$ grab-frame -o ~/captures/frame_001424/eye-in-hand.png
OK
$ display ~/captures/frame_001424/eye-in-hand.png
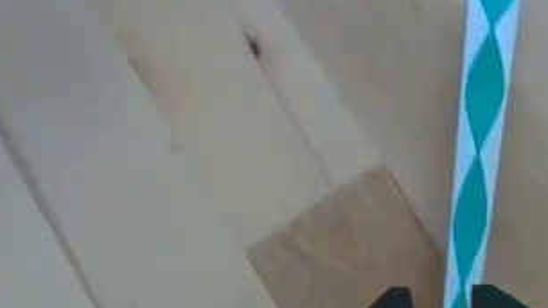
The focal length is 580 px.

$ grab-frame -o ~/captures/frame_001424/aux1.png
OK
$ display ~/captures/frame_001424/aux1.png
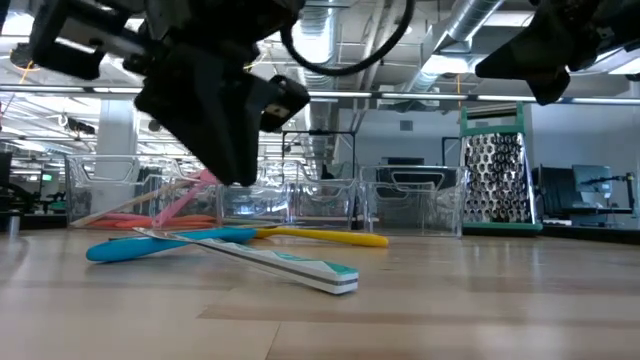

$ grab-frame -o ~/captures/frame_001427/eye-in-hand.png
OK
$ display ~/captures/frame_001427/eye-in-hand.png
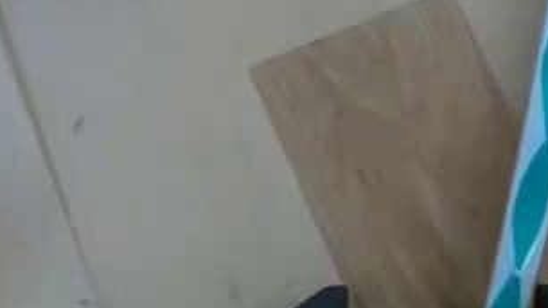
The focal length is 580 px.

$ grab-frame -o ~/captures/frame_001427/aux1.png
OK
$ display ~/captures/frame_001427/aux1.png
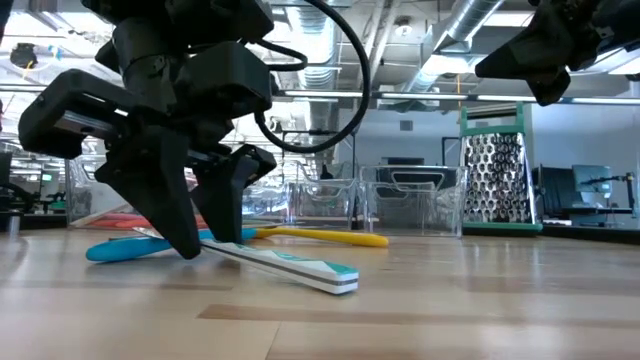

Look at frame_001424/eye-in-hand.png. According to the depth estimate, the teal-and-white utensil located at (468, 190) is 15.0 cm from the camera.
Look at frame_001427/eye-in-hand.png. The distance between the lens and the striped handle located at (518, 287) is 9.1 cm.
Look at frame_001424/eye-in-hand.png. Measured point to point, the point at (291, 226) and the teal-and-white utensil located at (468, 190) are 4.9 cm apart.
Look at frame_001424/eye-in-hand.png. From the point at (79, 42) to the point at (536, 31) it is 13.3 cm.
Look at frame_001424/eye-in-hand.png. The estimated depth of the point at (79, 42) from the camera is 18.9 cm.
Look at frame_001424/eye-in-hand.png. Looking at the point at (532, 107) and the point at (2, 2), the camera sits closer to the point at (532, 107).
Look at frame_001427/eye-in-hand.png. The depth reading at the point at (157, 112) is 12.3 cm.
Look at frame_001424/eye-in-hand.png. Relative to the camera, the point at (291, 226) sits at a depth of 16.2 cm.
